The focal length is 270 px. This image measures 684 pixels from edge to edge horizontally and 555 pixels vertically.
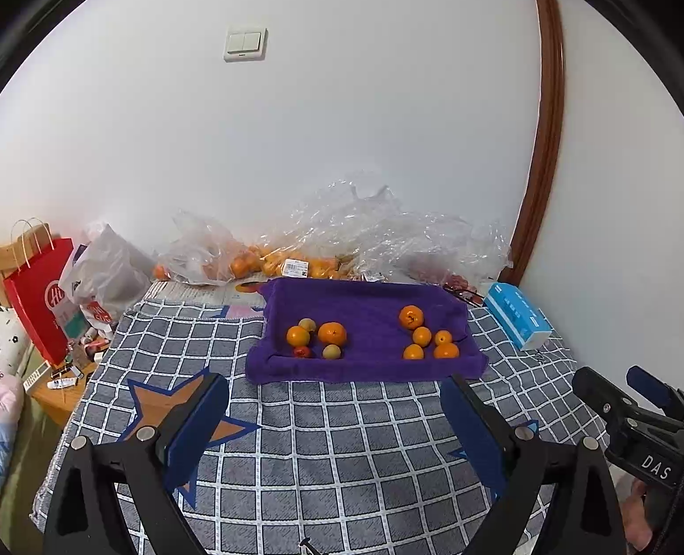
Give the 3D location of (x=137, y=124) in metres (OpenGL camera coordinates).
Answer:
(-0.464, 0.370, -0.419)

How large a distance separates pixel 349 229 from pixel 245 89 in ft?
1.282

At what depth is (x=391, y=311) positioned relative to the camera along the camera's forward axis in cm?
50.1

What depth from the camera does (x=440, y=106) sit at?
1.696 ft

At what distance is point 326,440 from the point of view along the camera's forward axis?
26.9 centimetres

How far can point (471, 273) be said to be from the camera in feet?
2.049

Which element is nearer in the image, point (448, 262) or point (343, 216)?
point (448, 262)

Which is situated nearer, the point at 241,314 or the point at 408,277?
the point at 241,314

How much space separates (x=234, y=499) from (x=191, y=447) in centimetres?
21.0

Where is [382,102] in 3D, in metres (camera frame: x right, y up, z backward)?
(0.090, 0.385, -0.504)

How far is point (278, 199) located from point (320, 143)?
0.510 ft

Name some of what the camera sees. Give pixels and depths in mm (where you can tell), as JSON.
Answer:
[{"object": "small red fruit", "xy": [300, 352], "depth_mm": 362}, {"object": "red paper bag", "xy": [43, 298]}, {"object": "grey checked cloth", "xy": [339, 444], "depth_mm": 266}, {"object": "blue tissue pack", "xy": [519, 315], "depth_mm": 450}, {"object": "purple towel", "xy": [365, 303], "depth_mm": 512}, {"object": "cluttered wooden stand", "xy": [59, 391]}]

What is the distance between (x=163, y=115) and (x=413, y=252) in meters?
0.629

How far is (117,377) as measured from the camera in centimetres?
26.8

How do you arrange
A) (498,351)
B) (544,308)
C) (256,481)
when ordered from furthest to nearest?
(544,308) > (498,351) > (256,481)

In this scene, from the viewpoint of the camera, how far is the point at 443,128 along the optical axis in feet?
1.789

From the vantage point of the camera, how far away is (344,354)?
0.394m

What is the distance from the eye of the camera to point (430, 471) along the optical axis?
0.236 m
